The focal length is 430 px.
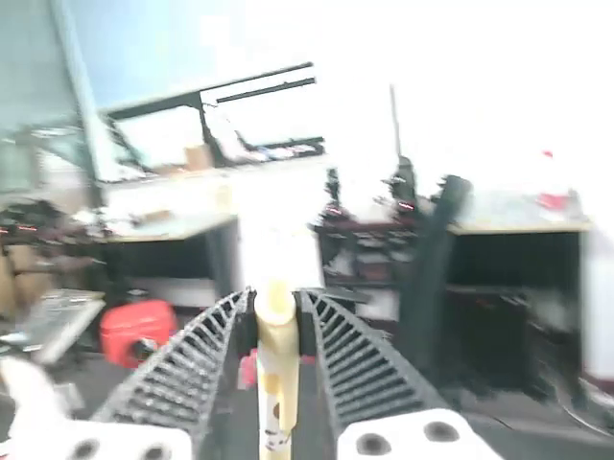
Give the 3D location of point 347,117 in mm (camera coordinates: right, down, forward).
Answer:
(194, -447, 1824)

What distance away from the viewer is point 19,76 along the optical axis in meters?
2.372

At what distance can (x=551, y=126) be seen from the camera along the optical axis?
1.356m

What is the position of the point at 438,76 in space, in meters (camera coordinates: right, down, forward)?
(0.484, -0.521, 1.539)

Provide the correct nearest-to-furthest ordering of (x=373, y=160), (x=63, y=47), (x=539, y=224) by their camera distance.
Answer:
(x=539, y=224)
(x=373, y=160)
(x=63, y=47)

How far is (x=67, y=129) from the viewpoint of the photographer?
254.2 cm

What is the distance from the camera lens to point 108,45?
2508mm

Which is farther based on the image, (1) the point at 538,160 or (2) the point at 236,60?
(2) the point at 236,60

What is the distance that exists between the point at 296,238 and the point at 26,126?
63.80 inches

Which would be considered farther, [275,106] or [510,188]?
[275,106]

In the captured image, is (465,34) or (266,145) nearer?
(465,34)

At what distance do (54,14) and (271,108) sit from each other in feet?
4.956

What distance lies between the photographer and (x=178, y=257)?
2239 millimetres

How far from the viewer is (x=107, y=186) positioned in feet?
8.850

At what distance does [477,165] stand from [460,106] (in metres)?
0.212

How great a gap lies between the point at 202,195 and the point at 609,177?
5.986ft

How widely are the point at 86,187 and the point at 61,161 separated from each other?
7.62 inches

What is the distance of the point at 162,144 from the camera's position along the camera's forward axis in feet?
8.081

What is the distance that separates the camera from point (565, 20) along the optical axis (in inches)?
50.40

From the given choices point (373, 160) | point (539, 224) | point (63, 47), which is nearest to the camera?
point (539, 224)

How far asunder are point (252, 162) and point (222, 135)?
9.03 inches

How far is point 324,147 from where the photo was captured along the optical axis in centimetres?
192.3

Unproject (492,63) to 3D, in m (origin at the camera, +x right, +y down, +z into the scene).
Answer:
(0.623, -0.523, 1.427)
